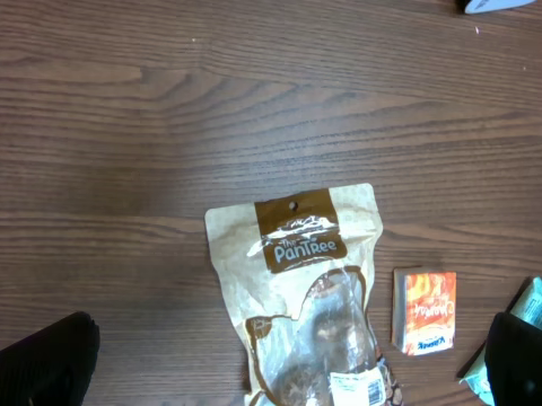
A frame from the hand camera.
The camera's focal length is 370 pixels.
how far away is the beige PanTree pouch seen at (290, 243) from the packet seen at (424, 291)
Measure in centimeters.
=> My estimate is 13.2 cm.
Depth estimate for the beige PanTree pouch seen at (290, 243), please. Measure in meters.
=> That's 0.307 m.
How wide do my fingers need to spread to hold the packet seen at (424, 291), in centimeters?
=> Around 5.5 cm across.
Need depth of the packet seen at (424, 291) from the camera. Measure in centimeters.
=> Maybe 33.2 cm.
